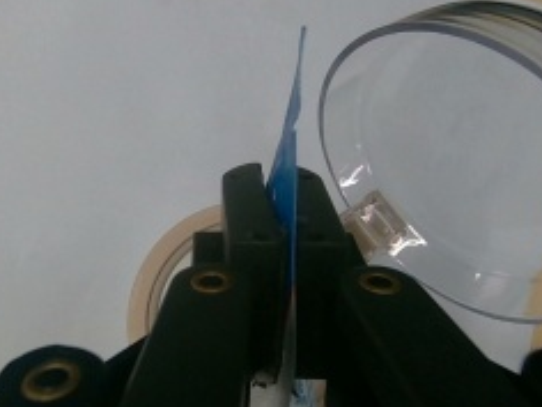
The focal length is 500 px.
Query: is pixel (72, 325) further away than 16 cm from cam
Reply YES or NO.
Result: YES
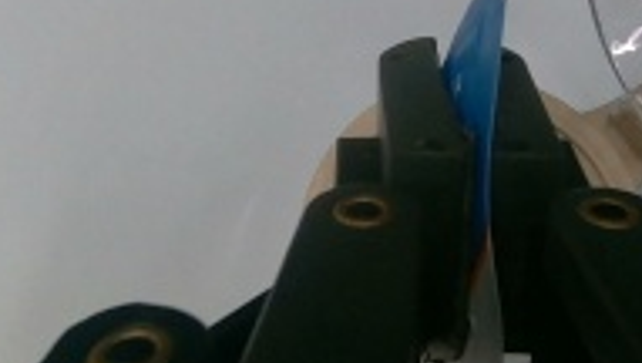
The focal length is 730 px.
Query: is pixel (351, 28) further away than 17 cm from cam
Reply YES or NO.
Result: YES
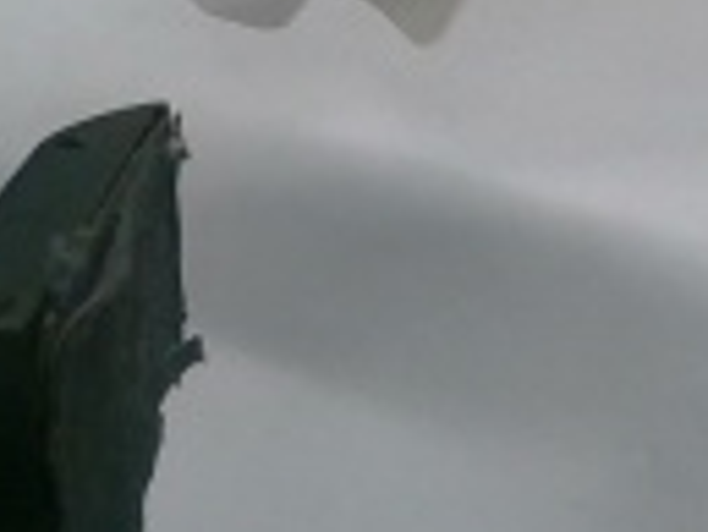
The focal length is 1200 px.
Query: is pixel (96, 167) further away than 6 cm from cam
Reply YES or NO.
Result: YES
